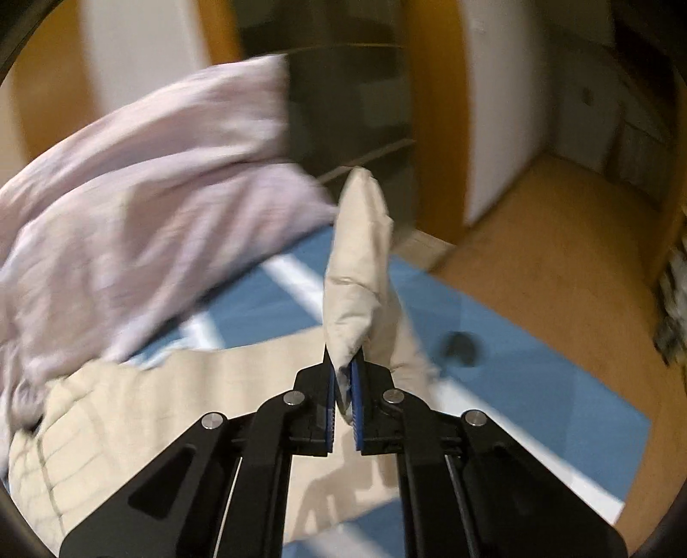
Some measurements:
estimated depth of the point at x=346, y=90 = 0.84 meters
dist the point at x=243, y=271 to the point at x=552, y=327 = 1.29 meters
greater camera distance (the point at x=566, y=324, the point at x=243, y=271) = the point at x=566, y=324
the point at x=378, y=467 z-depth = 0.15 meters
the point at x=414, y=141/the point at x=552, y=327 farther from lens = the point at x=414, y=141
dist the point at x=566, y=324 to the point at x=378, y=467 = 1.32 meters
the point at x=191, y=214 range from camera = 0.26 meters
